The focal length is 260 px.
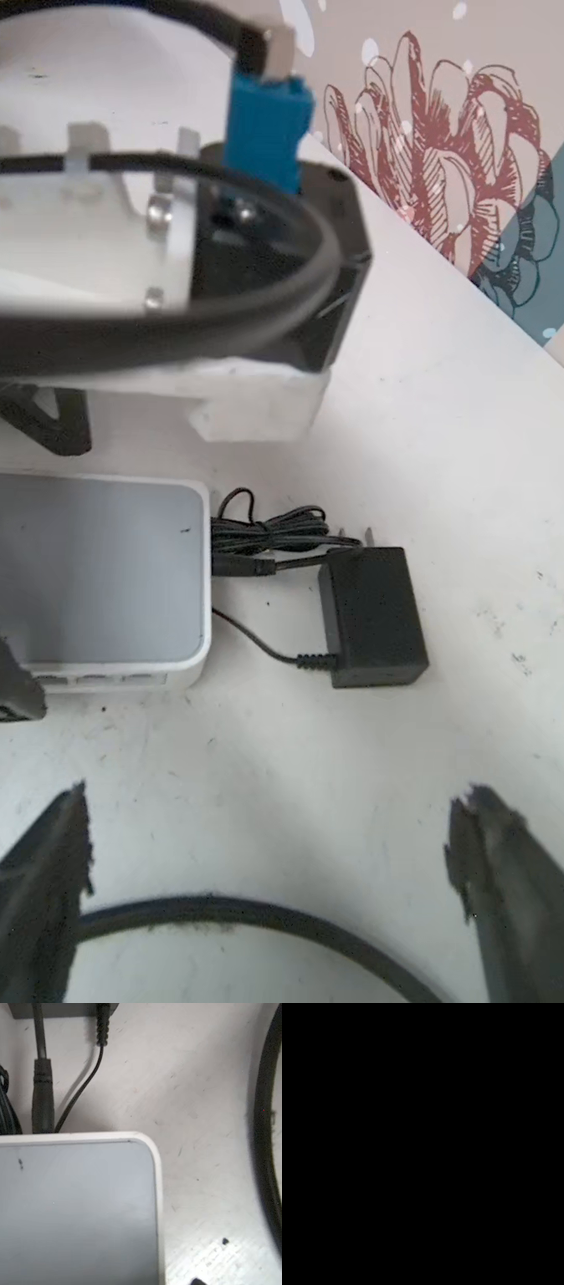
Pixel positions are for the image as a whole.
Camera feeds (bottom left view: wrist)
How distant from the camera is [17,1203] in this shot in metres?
0.081

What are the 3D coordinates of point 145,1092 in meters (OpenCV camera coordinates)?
(0.001, -0.023, 0.134)

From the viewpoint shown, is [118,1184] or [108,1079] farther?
[108,1079]

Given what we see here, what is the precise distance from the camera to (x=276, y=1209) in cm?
14.2

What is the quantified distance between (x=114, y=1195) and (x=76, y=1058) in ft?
0.222

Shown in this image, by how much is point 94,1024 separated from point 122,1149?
0.069m

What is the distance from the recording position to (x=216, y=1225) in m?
0.137

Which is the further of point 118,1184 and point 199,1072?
point 199,1072

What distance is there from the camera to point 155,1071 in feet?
0.447

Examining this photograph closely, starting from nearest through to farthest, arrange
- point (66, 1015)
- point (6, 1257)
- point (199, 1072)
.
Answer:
point (6, 1257) < point (66, 1015) < point (199, 1072)

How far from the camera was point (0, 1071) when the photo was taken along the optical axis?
0.105m

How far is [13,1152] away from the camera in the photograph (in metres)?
0.080

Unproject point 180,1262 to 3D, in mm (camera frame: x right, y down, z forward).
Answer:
(16, 50, 130)

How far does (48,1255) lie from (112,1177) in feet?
0.109

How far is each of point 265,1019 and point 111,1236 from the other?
0.423 ft

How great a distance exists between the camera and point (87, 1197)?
9.0 cm

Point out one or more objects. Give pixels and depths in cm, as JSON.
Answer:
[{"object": "switch", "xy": [60, 1257], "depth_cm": 8.6}]

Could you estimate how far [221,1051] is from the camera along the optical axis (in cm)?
14.8
